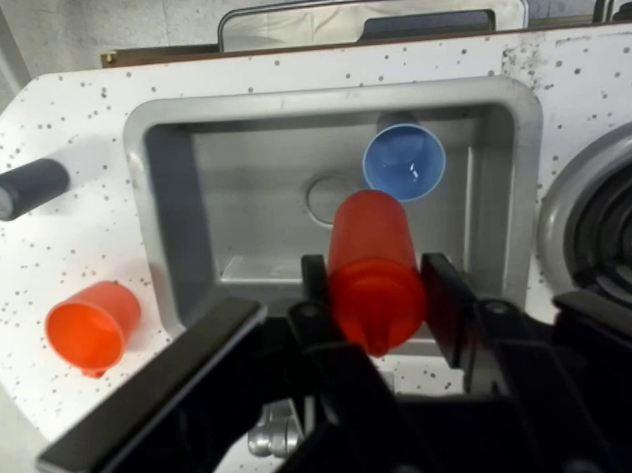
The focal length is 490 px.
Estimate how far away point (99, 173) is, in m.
0.33
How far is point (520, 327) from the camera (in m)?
0.12
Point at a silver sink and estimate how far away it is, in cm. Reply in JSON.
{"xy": [269, 103], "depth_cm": 29.2}
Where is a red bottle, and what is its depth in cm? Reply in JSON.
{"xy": [370, 224], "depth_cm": 17.9}
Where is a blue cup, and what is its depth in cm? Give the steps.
Position in the image: (403, 161)
Edges: (368, 144), (442, 178)
Size in the image = sqrt((442 - 368)**2 + (178 - 144)**2) = 81 px
True size ~ 5.0 cm
Distance from the camera = focal length * true size / size in the image = 490 * 5.0 / 81 = 30.2 cm
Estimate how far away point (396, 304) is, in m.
0.15
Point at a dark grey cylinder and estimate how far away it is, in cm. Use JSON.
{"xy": [25, 188], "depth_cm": 29.9}
